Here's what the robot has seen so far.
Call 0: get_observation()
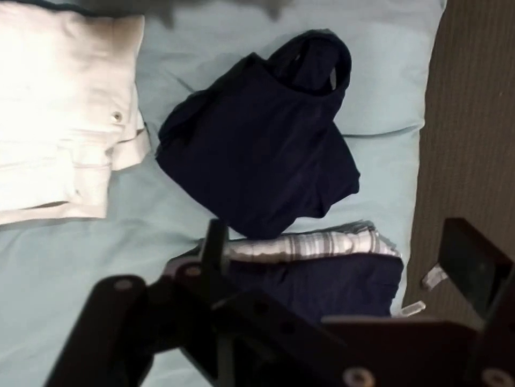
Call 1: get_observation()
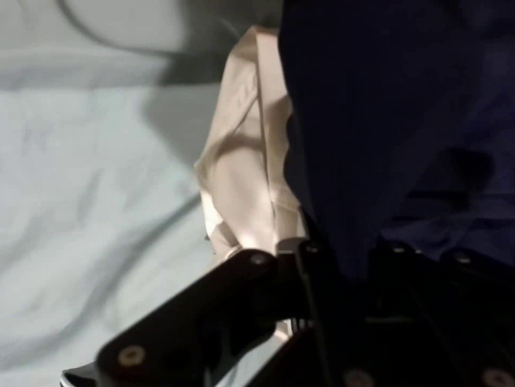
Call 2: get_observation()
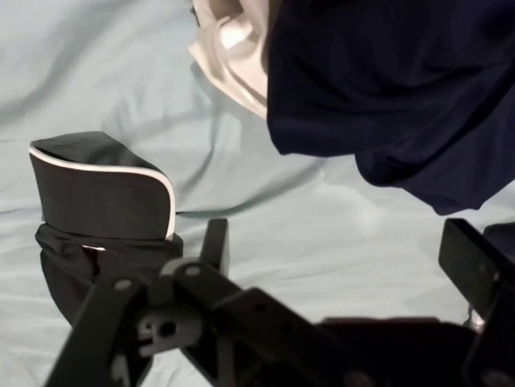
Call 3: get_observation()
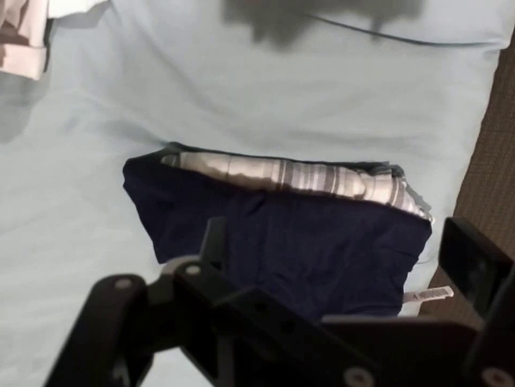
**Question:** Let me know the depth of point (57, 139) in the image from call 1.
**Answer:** 29 centimetres

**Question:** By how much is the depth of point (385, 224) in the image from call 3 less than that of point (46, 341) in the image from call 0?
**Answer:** 10 centimetres

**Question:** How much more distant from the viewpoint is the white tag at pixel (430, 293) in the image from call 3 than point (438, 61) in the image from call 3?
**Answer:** 8 centimetres

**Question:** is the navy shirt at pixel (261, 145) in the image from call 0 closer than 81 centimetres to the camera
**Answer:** Yes

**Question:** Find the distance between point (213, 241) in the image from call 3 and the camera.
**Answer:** 14 centimetres

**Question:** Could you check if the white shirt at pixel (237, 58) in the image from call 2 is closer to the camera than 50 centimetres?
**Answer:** Yes

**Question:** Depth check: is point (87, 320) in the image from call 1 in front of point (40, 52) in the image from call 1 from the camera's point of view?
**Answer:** No

